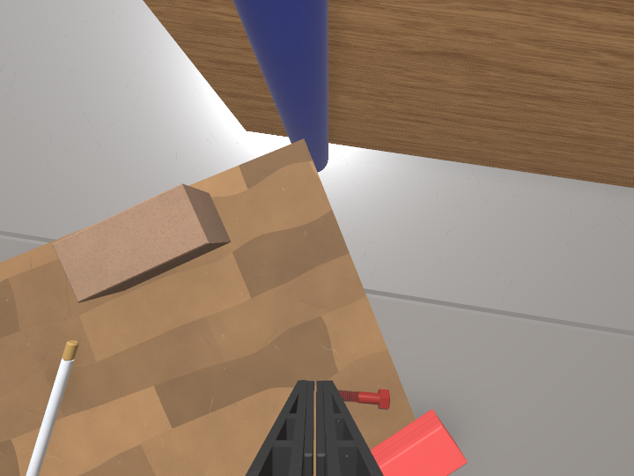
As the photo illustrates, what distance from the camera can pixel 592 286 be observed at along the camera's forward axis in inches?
41.59

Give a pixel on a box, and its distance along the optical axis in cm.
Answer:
(141, 242), 21.8 cm

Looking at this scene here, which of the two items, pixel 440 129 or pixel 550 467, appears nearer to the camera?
pixel 550 467

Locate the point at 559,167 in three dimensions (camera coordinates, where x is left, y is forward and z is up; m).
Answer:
(-0.643, 0.963, 0.185)

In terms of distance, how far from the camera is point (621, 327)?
105.5cm

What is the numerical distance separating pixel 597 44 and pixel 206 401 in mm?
562

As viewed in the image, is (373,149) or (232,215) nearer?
(232,215)

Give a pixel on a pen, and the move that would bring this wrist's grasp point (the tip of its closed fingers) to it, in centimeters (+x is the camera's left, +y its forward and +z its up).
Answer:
[53, 408], offset (19.2, 13.0, -6.5)

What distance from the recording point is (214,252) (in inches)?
10.56

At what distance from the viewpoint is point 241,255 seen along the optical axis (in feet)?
0.878

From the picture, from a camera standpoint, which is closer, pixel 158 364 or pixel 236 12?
pixel 158 364

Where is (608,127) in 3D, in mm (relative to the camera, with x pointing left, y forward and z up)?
(-527, 656, 200)

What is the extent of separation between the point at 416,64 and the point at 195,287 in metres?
0.465

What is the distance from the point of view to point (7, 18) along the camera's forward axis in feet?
3.629

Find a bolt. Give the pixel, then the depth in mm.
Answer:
[368, 397], 256 mm

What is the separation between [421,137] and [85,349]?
82.0 centimetres

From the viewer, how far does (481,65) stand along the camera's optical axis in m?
0.514

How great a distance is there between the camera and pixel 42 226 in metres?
1.107

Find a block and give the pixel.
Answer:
(419, 449)

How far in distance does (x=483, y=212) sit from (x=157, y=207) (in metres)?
1.031

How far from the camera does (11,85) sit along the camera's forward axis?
110.7cm
